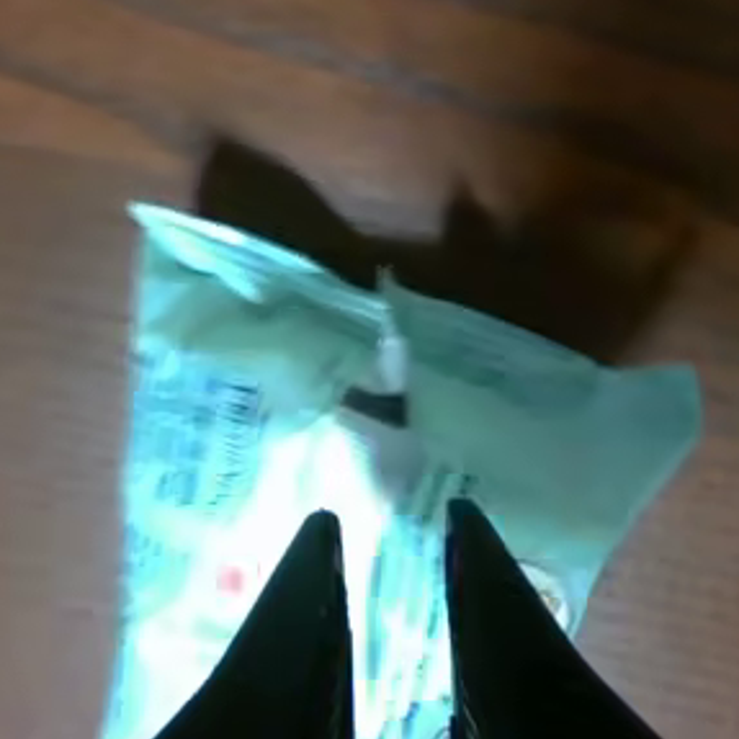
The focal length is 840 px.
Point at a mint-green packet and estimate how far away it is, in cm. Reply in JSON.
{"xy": [544, 433], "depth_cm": 11.0}
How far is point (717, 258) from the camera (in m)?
0.123
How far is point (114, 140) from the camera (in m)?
0.138
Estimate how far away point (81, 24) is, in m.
0.135
